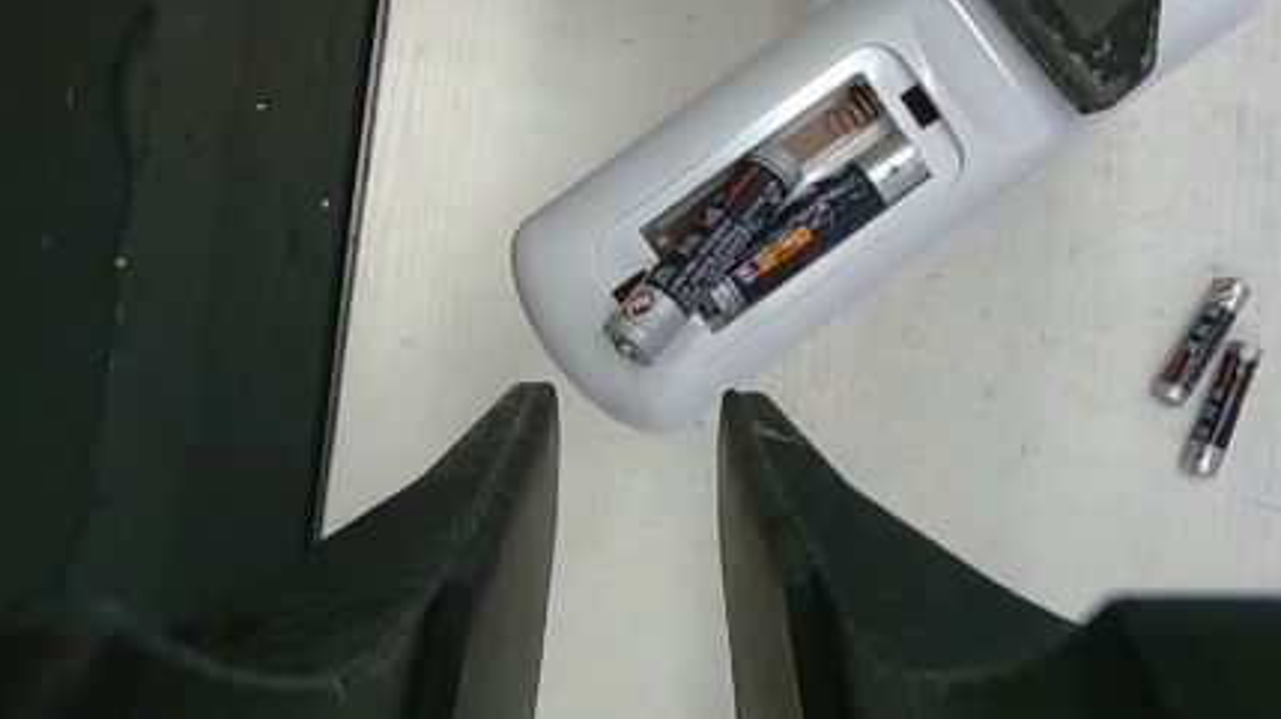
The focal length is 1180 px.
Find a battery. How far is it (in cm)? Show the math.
Position in the image: (1210, 323)
Edge pixels: (1164, 401), (1238, 278)
Span in the image = √((1238 - 1164)² + (401 - 278)²) = 144 px
Actual span ≈ 4.4 cm
Depth = focal length × actual span / span in the image = 1180 × 4.4 / 144 = 36.1 cm
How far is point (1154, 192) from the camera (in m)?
0.36
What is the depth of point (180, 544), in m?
0.34
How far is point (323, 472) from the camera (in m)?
0.35
